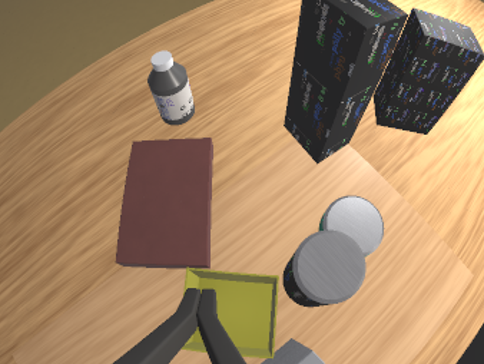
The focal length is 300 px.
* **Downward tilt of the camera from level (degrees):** 65
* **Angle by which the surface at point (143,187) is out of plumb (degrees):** 90
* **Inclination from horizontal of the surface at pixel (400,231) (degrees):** 0
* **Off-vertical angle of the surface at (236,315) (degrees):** 90
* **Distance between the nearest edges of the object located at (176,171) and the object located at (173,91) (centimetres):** 4.6
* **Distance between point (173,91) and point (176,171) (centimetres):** 11.5
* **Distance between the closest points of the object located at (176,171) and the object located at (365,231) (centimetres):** 14.5
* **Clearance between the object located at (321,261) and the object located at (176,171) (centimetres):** 9.4
